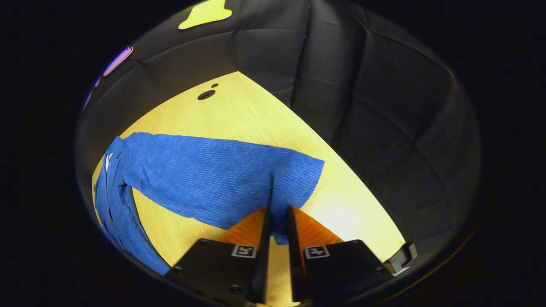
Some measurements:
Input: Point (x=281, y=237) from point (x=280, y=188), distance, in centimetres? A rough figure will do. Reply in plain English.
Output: Straight-line distance, point (x=281, y=237) to point (x=280, y=188): 6 centimetres.
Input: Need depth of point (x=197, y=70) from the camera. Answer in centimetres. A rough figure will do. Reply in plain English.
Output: From where the picture was taken, point (x=197, y=70) is about 32 centimetres away.
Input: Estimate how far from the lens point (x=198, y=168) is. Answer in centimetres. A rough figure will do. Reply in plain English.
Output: In camera coordinates, point (x=198, y=168) has a depth of 17 centimetres.
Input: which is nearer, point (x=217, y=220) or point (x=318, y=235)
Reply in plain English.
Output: In this photo, of point (x=217, y=220) and point (x=318, y=235), the one closer to the camera is point (x=318, y=235).
